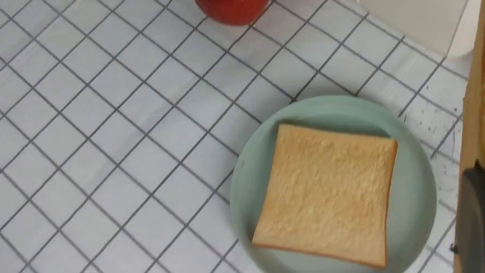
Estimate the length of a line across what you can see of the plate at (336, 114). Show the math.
Physical size ≈ 19.3 cm
Opposite edges: (231, 184), (434, 184)
Size in the image = 434 − 231 = 203 px
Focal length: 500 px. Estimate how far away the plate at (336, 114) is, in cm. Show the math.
Distance from the camera = focal length × physical size / size in the image = 500 × 19.3 / 203 = 47.5 cm
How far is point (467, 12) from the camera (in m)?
0.408
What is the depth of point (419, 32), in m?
0.479
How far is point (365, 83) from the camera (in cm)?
52.5
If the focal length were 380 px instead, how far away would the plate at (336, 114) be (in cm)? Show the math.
Distance from the camera = focal length × physical size / size in the image = 380 × 19.3 / 203 = 36.1 cm
